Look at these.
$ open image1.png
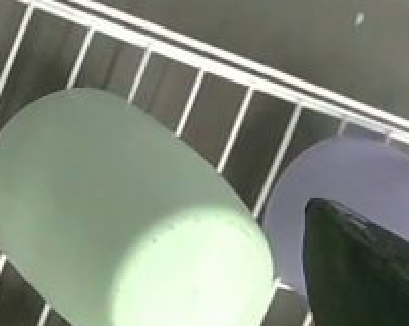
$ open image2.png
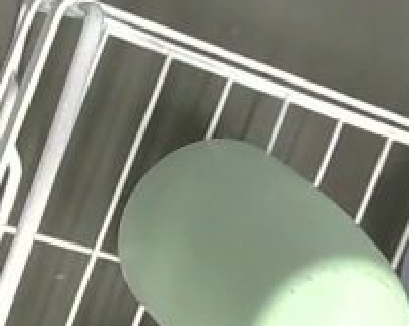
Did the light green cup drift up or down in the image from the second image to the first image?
up
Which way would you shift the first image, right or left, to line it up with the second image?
right
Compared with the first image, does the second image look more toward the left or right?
left
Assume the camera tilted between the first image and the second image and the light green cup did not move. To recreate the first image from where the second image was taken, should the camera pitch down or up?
down
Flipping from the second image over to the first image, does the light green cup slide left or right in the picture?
left
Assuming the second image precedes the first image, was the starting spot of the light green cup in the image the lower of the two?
yes
